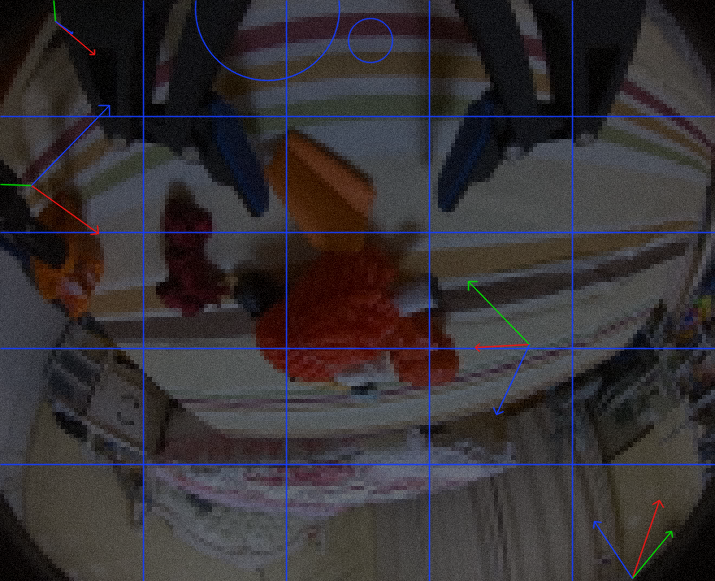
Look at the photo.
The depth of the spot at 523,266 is 17 centimetres.
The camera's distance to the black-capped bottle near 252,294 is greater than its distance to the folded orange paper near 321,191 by 3 centimetres.
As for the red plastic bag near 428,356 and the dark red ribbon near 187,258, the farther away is the red plastic bag.
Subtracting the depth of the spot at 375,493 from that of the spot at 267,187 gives -84 centimetres.
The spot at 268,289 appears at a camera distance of 16 centimetres.
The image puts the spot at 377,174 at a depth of 13 centimetres.
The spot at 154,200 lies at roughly 12 centimetres from the camera.
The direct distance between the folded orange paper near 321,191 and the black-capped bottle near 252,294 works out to 7 centimetres.
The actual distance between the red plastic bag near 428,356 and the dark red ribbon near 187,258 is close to 15 centimetres.
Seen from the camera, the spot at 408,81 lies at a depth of 10 centimetres.
